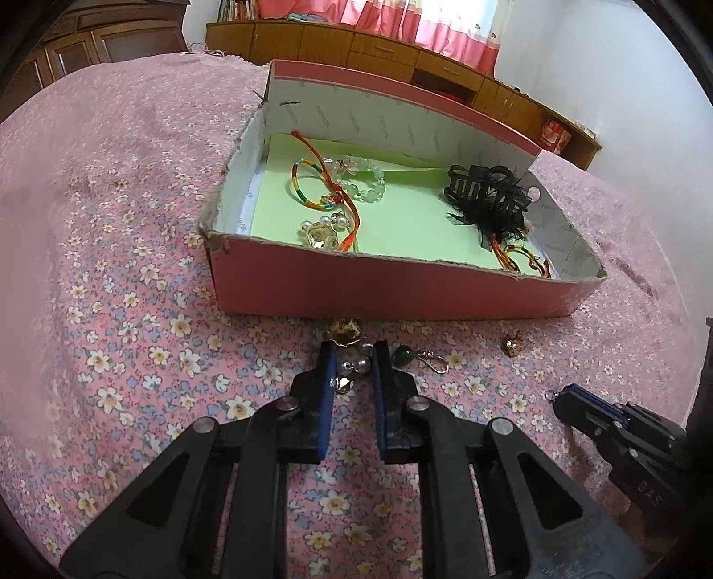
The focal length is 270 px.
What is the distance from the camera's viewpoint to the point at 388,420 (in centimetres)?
7.4

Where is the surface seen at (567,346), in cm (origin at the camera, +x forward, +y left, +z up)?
(15.8, -16.4, -4.7)

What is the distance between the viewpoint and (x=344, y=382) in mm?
115

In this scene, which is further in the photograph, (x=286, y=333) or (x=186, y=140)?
(x=186, y=140)

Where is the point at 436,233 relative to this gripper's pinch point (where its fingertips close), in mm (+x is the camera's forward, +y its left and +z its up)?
(65, -63, 73)

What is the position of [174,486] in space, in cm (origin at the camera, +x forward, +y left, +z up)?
(4.5, 4.6, -5.3)

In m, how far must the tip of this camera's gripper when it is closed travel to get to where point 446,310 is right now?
0.053

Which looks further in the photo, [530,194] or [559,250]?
[530,194]

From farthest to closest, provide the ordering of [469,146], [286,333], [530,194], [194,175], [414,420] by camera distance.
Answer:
1. [530,194]
2. [469,146]
3. [194,175]
4. [286,333]
5. [414,420]

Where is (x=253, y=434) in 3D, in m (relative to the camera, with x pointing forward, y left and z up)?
(0.064, 0.027, -0.041)

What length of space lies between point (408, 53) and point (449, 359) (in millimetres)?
2274

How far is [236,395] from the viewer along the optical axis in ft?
0.321

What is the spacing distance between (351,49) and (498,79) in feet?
4.756

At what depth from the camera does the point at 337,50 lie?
1.461m

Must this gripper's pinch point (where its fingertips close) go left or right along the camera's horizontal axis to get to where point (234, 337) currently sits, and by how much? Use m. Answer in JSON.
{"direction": "left", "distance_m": 0.052}

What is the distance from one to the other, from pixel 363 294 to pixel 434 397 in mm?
60

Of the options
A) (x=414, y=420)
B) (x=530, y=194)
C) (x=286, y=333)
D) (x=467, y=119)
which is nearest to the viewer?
(x=414, y=420)

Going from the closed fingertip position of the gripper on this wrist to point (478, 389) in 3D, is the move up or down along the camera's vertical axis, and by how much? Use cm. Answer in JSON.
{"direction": "down", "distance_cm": 2.0}

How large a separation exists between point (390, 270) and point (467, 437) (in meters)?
0.063

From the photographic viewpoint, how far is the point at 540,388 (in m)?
0.130

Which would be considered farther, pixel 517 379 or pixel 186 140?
pixel 186 140

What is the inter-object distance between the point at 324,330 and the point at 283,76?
183mm

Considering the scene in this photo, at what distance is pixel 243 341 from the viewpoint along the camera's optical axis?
113mm

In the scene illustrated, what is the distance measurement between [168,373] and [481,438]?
0.389 feet

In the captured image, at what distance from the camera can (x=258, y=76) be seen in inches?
14.84

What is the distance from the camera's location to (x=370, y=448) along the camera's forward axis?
0.323 feet

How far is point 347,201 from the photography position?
181 mm
